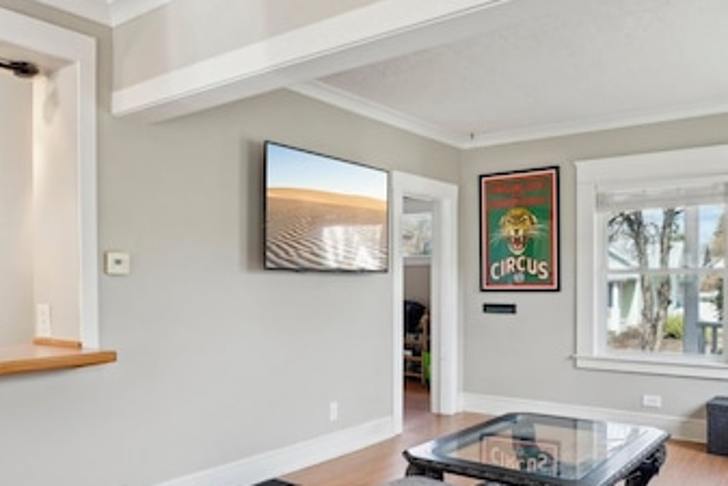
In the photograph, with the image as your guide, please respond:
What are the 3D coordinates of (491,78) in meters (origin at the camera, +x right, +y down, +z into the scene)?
(0.82, -1.07, 4.38)

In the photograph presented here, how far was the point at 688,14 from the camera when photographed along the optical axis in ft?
11.2

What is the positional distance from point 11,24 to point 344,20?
154 centimetres

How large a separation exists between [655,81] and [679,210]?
4.02 ft

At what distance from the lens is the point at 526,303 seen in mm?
5847

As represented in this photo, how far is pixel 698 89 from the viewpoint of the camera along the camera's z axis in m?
4.75

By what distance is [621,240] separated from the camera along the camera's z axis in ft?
18.0

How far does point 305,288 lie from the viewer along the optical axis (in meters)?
4.33

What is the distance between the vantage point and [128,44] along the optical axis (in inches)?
122

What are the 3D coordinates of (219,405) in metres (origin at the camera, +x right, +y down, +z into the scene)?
(-0.86, 0.96, 3.65)

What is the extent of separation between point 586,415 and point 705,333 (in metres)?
1.10

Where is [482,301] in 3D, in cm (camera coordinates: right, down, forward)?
(109, 56, 607)

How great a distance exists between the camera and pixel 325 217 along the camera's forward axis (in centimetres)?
433

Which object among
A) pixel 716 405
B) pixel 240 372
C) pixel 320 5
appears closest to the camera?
pixel 320 5

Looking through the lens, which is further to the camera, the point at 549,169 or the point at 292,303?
the point at 549,169

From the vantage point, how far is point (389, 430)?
16.5ft

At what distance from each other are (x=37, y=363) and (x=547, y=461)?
2250mm

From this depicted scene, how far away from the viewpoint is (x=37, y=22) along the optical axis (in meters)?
2.85

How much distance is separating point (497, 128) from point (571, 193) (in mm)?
844

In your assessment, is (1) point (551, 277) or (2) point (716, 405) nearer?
(2) point (716, 405)

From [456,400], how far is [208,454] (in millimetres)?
3026

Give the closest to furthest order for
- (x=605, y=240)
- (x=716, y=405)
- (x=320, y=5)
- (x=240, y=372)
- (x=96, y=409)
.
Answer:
(x=320, y=5) → (x=96, y=409) → (x=240, y=372) → (x=716, y=405) → (x=605, y=240)

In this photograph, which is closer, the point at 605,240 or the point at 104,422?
the point at 104,422
